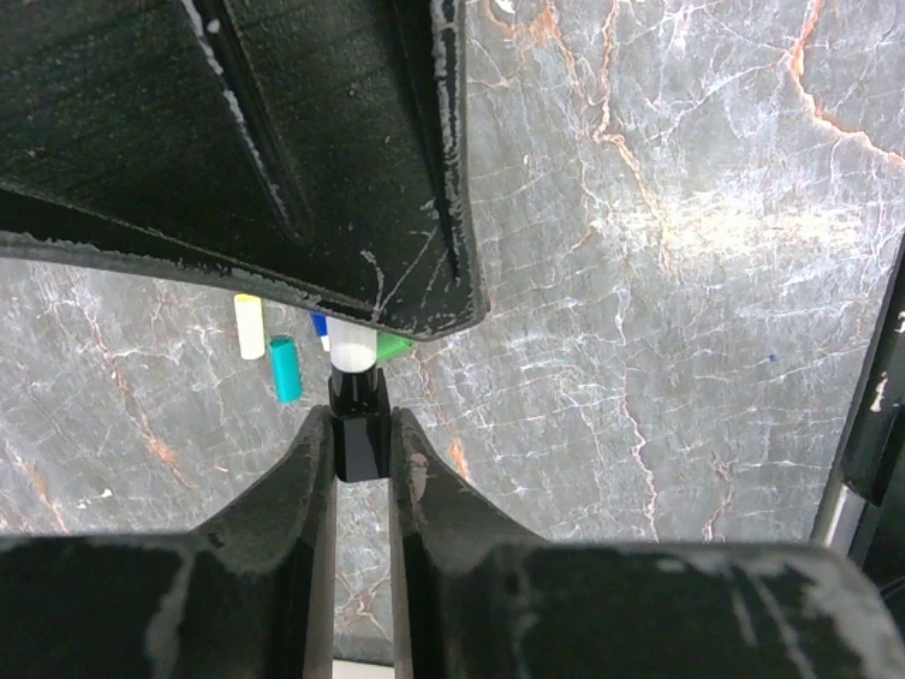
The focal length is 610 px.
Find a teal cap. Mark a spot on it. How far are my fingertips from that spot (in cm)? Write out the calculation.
Where the fingertips would meet: at (364, 418), depth ≈ 14.9 cm
Teal cap: at (286, 371), depth ≈ 30.0 cm
Forward = object depth - fingertip depth = 30.0 - 14.9 = 15.1 cm
Right of the fingertips ≈ -4.0 cm
Down from the fingertips ≈ -0.4 cm
Straight-line distance = √(forward² + right² + down²) = √(15.1² + (-4.0)² + (-0.4)²) = 15.6 cm
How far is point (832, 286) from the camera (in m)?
0.238
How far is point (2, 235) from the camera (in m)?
0.066
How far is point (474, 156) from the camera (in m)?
0.248
